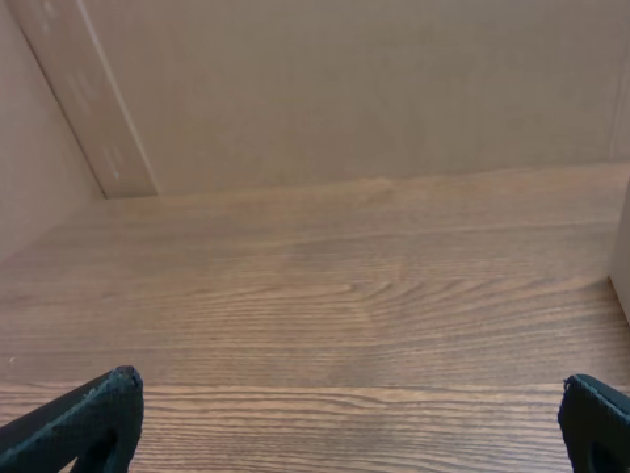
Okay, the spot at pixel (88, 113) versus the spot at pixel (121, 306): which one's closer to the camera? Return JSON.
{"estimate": "spot at pixel (121, 306)"}
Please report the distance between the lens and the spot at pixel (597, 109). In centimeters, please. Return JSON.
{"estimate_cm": 50.8}
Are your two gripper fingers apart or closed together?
Apart
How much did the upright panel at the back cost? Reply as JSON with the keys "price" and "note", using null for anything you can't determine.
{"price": null, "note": "The photo can't show what the panel cost."}
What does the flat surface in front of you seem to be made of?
Wood, or a wood-look material
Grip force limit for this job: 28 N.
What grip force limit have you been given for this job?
The grip force limit is 28 N.
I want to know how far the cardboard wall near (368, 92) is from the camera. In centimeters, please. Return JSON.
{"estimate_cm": 55.7}
